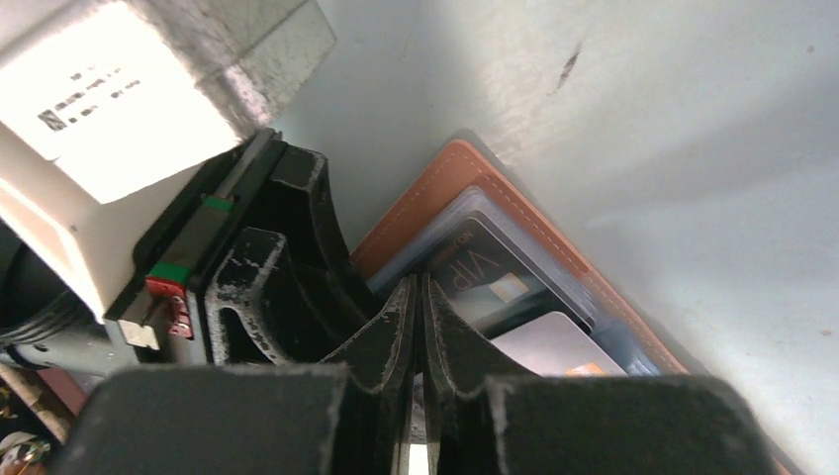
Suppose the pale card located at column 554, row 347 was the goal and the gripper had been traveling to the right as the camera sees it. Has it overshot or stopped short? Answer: stopped short
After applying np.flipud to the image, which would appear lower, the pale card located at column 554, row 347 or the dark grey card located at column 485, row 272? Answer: the dark grey card
